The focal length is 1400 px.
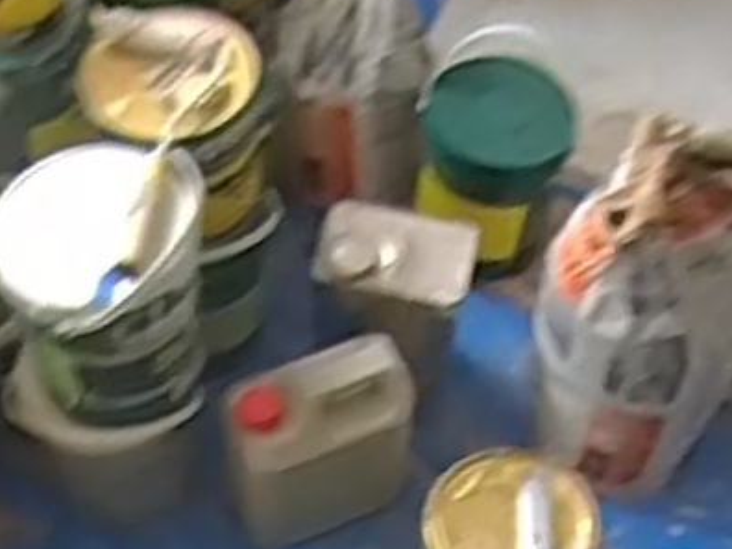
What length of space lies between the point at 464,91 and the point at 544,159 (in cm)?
12.2

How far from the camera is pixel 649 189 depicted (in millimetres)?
1232

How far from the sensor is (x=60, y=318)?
1.136 m

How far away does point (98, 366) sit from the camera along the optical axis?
4.029 ft

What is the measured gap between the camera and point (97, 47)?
1338mm

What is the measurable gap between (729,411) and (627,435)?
0.584 ft

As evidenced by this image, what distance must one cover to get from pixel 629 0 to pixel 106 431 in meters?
1.081

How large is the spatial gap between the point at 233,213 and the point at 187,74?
16.6 centimetres

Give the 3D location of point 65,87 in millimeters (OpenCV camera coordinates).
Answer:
(-289, -179, 1363)

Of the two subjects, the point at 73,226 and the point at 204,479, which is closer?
the point at 73,226

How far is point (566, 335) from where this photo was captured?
1408mm

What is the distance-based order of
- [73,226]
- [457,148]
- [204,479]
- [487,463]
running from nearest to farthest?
[73,226]
[487,463]
[204,479]
[457,148]

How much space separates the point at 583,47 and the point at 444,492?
796 mm

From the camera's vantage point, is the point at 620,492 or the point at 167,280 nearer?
the point at 167,280

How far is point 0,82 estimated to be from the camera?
4.400 feet

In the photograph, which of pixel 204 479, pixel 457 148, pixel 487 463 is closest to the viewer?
pixel 487 463

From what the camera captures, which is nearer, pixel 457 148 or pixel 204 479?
pixel 204 479

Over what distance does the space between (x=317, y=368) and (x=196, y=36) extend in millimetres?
338

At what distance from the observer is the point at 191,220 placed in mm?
1185

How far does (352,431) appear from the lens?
4.572 feet

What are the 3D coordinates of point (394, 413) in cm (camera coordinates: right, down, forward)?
(2.9, 13.8, 138.4)

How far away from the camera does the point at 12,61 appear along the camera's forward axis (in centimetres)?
132.9

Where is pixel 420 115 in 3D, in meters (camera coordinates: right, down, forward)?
(0.064, -0.186, 1.660)
